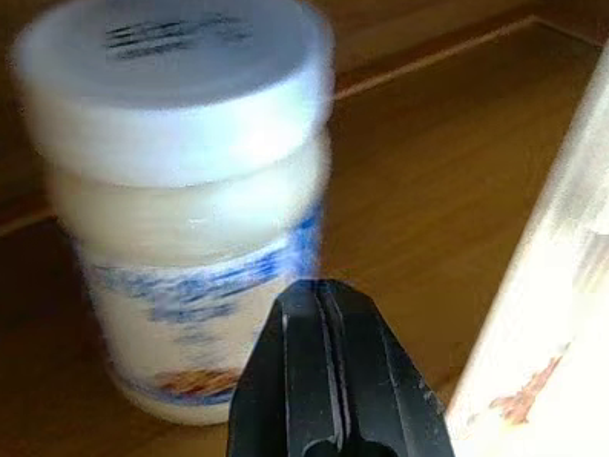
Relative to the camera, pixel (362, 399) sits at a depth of 7.5 cm.
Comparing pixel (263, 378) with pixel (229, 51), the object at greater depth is pixel (229, 51).
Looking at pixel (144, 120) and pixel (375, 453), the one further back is pixel (144, 120).
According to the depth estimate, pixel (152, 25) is 12.1 cm from the camera.
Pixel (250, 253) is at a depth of 12.1 cm.
